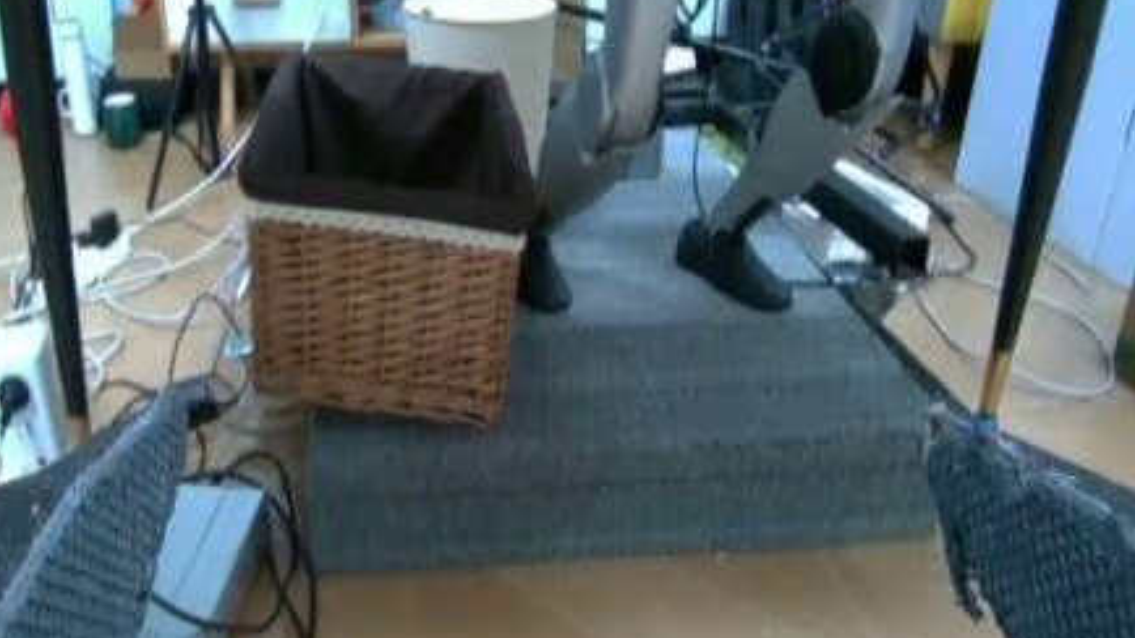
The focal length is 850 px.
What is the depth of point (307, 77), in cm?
122.9
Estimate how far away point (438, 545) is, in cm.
100.3
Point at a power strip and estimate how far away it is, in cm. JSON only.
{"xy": [215, 532], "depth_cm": 98.8}
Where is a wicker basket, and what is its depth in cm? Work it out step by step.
Position in the image: (383, 312)
Opposite edges: (254, 299), (511, 329)
Apparent size = √((511 − 254)² + (329 − 299)²) = 259 px
True size ≈ 29.1 cm
Depth = focal length × true size ÷ apparent size = 850 × 29.1 ÷ 259 = 95.5 cm
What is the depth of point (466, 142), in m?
1.29
